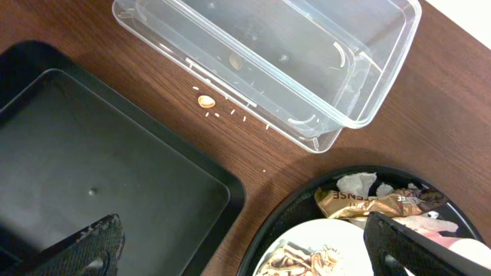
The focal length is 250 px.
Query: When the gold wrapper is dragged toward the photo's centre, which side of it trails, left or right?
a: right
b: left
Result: a: right
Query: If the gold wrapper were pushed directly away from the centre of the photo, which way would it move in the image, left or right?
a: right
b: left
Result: a: right
